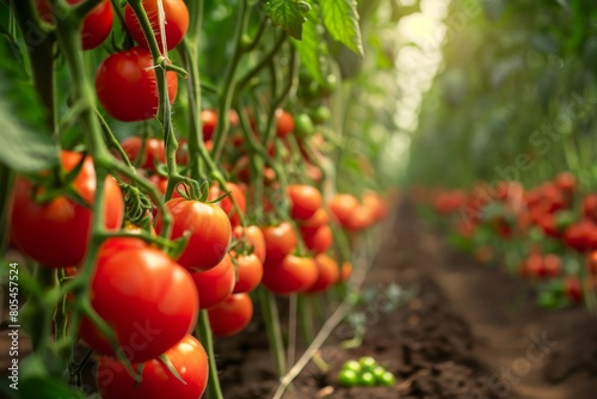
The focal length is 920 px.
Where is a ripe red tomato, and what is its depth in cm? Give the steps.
Position in the image: (140, 300)
Edges: (127, 239), (153, 357)
Size in pixels = √((153 - 127)² + (357 - 239)²) = 121 px
True size ≈ 7.0 cm
Distance = focal length · true size / size in pixels = 920 · 7.0 / 121 = 53.2 cm
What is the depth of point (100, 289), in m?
0.53
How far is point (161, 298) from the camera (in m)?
0.53
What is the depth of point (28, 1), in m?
0.55
